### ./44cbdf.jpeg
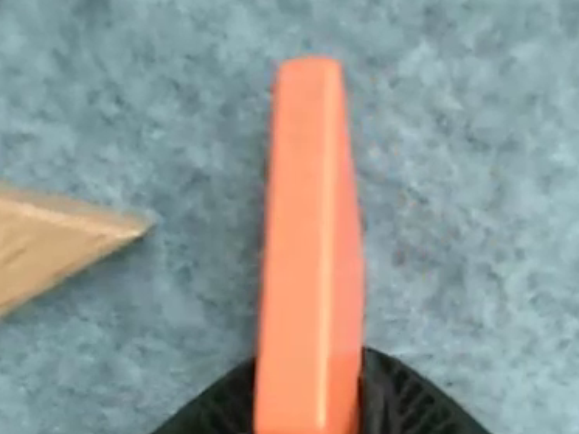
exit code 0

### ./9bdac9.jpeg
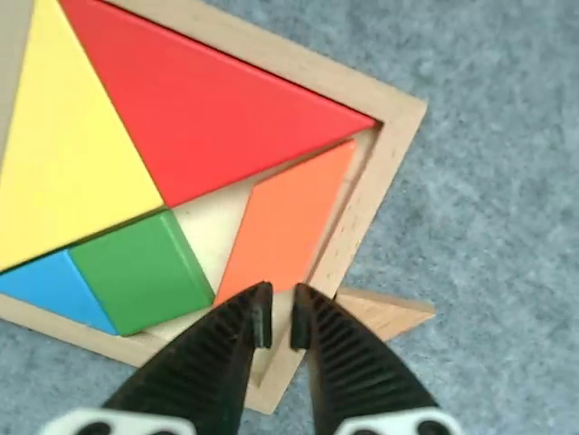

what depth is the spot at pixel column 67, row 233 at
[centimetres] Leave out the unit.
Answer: 13.4
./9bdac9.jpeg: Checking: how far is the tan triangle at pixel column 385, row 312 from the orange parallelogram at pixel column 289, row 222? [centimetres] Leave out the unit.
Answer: 4.5
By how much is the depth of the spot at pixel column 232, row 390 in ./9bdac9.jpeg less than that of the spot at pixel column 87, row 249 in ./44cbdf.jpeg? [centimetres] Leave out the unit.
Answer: 3.8
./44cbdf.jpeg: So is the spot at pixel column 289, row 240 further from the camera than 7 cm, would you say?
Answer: yes
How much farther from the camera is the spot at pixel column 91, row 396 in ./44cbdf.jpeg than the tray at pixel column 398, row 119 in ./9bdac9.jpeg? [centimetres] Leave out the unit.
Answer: 2.4
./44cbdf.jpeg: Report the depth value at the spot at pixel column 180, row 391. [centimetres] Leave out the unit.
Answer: 14.4
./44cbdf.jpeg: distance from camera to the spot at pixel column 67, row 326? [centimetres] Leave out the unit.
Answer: 14.3
